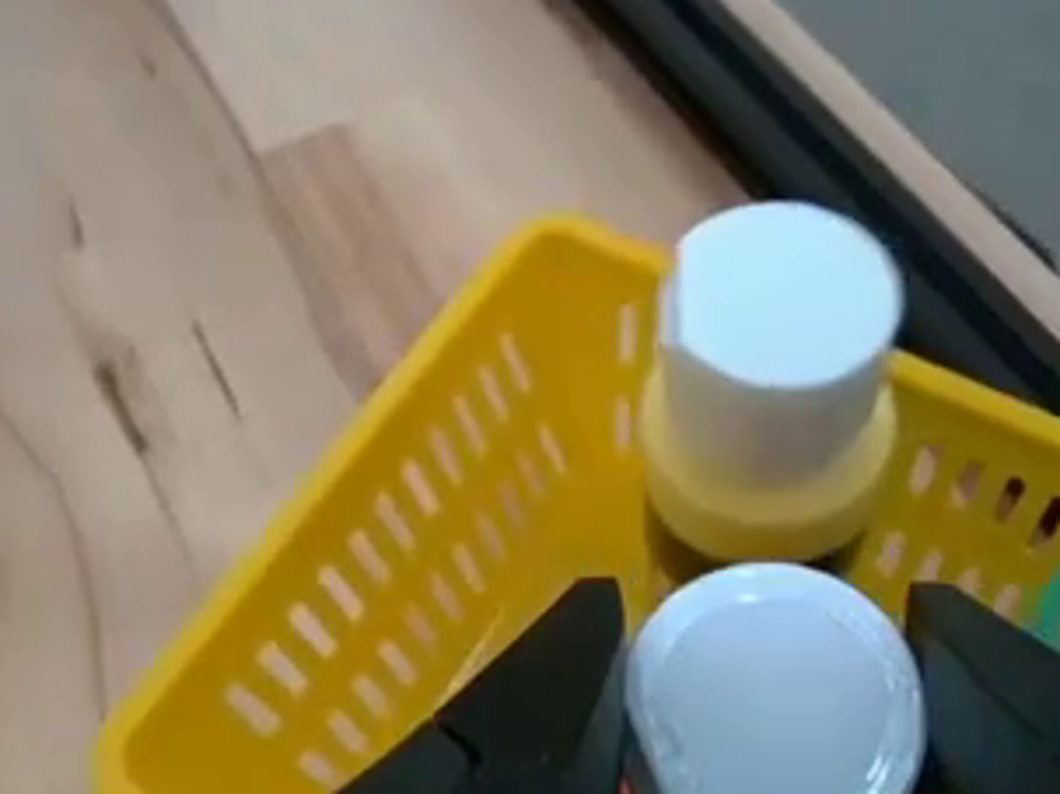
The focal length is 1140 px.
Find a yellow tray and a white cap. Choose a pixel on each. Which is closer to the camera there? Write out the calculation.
Yellow tray: at (467, 501), depth ≈ 19.6 cm
White cap: at (785, 295), depth ≈ 12.3 cm
Depths: 12.3 < 19.6
Closer: white cap
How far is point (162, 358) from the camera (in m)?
0.250
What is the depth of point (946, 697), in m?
0.087
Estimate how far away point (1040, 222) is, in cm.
137.7
